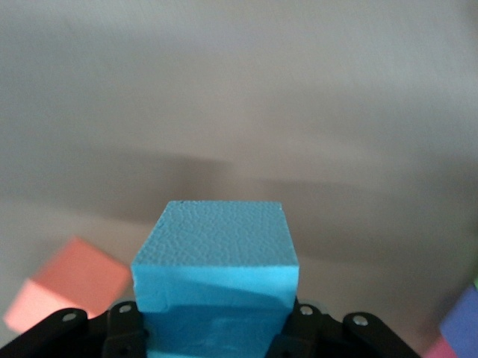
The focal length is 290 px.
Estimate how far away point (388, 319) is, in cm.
29.2
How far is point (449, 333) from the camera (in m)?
0.285
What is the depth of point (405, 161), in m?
0.221
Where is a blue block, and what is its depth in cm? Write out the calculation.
Position in the image: (214, 268)
Edge pixels: (134, 279), (297, 279)
Size in pixels = 297 - 134 = 163 px
Actual size ~ 5.9 cm
Depth = focal length * actual size / size in pixels = 290 * 5.9 / 163 = 10.5 cm
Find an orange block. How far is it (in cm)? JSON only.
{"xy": [84, 279], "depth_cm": 24.5}
